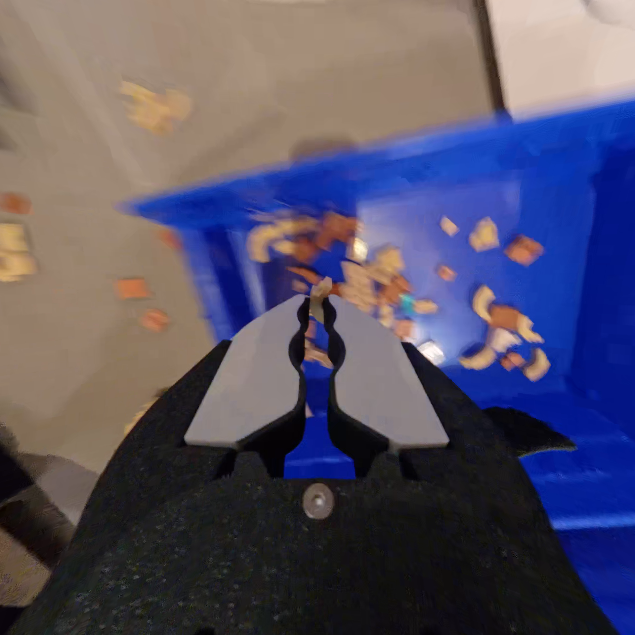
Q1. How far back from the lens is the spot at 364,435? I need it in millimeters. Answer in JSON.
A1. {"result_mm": 67}

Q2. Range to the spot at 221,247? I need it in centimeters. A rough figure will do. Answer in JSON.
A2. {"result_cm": 19}

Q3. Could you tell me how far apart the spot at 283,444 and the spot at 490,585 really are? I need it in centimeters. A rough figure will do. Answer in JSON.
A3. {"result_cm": 5}

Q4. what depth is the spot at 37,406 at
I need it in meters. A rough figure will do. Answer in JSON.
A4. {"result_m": 0.29}

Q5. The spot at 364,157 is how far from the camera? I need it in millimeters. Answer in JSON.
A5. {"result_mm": 100}

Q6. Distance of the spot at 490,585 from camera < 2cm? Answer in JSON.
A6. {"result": false}

